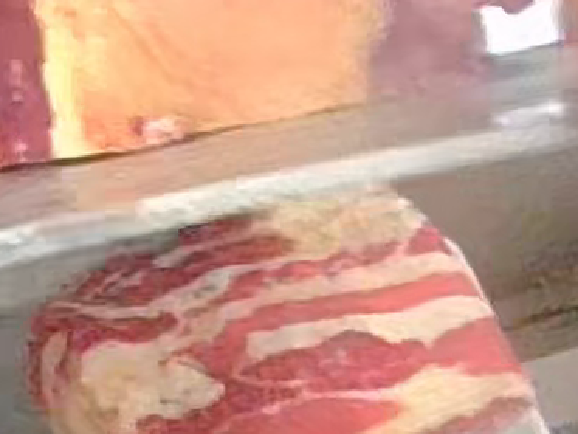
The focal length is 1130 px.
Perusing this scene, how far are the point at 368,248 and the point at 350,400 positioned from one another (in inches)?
3.07

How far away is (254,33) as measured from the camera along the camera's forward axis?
35.2 centimetres

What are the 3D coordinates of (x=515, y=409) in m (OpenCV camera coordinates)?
(0.100, 0.085, 0.511)

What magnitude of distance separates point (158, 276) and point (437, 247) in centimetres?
13.5

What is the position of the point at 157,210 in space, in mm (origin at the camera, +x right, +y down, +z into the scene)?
(-31, -2, 266)

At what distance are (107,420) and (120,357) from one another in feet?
0.09

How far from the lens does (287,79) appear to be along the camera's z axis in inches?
14.14

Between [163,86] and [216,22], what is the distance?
0.084 ft

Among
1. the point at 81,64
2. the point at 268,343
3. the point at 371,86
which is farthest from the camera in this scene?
the point at 268,343

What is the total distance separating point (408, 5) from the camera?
1.248ft

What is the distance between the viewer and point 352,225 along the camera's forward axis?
546 millimetres

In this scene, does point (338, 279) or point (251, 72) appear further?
point (338, 279)

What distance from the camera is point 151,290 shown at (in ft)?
1.69

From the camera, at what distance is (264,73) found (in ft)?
1.17

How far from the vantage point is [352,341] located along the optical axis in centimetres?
50.9

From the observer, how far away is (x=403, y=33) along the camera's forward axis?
38.0 centimetres

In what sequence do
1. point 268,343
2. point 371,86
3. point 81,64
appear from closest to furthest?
point 81,64 → point 371,86 → point 268,343

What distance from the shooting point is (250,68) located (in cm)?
35.3

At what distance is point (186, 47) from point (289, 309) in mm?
196

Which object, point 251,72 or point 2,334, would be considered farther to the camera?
point 2,334

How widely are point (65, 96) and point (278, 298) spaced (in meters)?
0.20

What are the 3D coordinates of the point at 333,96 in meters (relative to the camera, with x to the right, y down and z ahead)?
(0.015, -0.039, 0.366)
